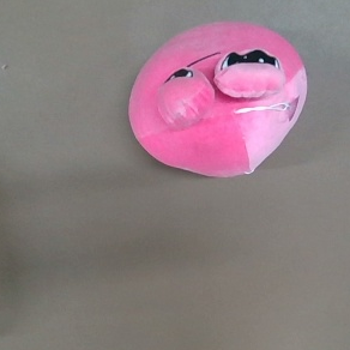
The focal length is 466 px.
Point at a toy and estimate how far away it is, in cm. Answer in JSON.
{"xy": [216, 101], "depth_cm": 39.7}
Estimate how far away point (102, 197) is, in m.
0.59
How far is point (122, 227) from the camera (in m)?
0.60
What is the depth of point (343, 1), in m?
0.52
